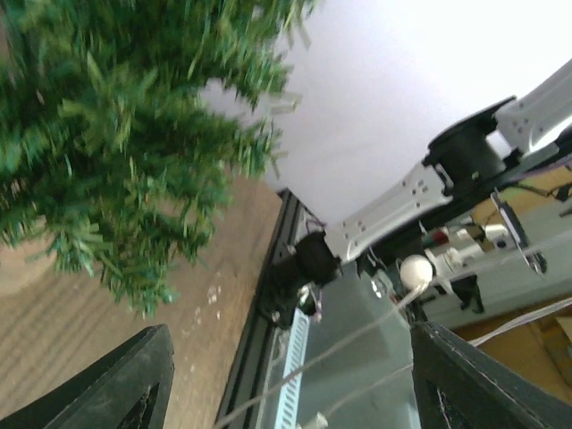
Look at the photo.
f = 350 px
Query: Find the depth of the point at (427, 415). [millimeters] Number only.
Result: 84
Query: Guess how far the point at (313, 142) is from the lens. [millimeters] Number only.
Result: 837
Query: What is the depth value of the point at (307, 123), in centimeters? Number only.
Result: 81.4
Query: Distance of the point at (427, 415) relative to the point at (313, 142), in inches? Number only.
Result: 31.0
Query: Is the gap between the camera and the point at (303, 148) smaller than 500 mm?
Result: Nope.
